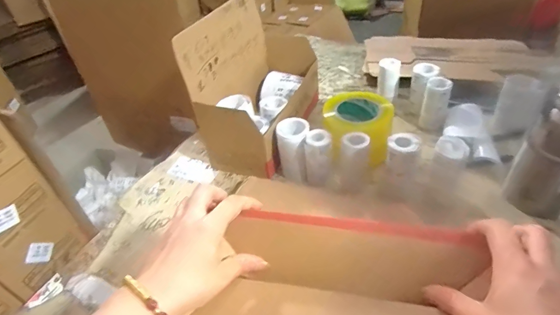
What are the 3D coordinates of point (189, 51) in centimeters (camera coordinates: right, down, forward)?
(-15.1, -17.8, 57.7)

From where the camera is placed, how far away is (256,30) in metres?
0.765

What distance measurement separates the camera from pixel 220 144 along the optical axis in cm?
64.3

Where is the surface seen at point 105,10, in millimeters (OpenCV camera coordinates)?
(-538, -452, 1057)

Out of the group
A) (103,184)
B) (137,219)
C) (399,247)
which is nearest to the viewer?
(399,247)

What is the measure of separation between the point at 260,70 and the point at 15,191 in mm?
526

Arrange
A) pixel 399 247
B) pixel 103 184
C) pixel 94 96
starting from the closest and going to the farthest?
pixel 399 247
pixel 103 184
pixel 94 96

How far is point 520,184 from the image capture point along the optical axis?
0.530 meters

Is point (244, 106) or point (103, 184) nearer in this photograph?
point (244, 106)

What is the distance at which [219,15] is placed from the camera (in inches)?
24.78

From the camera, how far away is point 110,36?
45.28 inches

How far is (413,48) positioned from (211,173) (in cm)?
76.6

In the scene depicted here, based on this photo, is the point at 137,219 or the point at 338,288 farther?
the point at 137,219

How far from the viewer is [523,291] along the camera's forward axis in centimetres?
24.8

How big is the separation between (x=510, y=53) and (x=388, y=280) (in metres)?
1.014

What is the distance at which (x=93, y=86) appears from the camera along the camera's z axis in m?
1.315

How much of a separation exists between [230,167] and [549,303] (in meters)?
0.524

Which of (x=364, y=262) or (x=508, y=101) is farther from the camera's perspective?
(x=508, y=101)

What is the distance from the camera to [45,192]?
1.762 ft

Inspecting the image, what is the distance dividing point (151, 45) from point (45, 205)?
32.54 inches

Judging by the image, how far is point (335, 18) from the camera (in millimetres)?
1626

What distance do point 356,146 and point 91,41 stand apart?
105.0 cm

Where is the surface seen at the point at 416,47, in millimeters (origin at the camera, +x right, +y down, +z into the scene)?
(425, -343, 1086)
